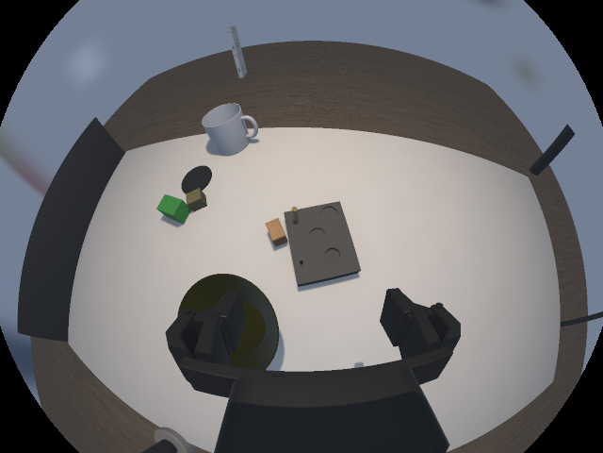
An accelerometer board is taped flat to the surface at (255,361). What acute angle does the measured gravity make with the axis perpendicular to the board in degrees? ~66 degrees
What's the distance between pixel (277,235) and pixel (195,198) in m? ~0.20 metres
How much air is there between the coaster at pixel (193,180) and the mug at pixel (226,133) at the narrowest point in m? ~0.05 metres
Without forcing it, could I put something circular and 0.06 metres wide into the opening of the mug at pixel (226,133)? yes
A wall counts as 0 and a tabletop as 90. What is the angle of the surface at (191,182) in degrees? ~90 degrees
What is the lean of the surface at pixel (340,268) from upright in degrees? ~90 degrees
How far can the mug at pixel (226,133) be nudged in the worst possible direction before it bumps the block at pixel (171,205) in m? ~0.16 metres
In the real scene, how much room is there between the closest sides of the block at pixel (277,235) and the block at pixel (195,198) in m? ~0.15 metres
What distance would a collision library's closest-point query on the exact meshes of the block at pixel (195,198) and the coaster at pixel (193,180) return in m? ~0.02 metres
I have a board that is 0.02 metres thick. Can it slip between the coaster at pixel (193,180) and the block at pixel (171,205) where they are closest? yes
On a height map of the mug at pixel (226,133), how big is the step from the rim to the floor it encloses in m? ~0.09 metres
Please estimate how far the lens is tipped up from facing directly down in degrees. ~25 degrees
